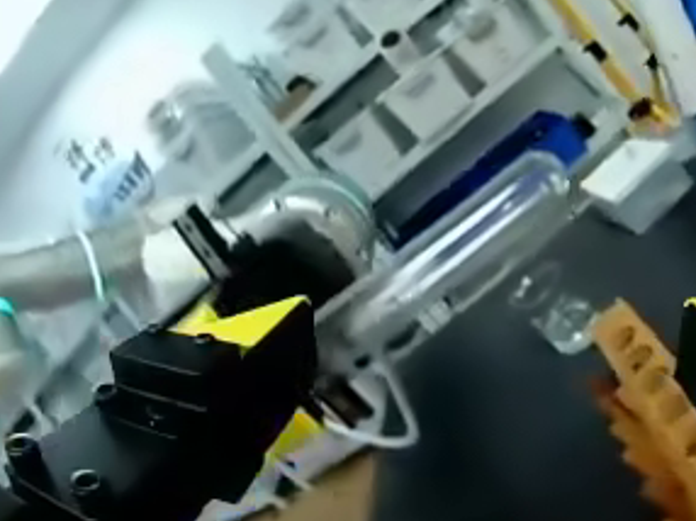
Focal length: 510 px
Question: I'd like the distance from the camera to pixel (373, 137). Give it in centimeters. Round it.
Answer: Around 194 centimeters.

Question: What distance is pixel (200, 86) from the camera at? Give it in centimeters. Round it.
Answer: Depth: 213 centimeters.

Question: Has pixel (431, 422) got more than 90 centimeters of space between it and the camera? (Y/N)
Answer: N.

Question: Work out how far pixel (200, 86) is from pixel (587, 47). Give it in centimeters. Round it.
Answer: That's roughly 163 centimeters.

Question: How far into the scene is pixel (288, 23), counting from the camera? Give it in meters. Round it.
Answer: 1.93 meters or so.

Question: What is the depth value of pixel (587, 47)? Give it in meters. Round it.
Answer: 1.56 meters from the camera.

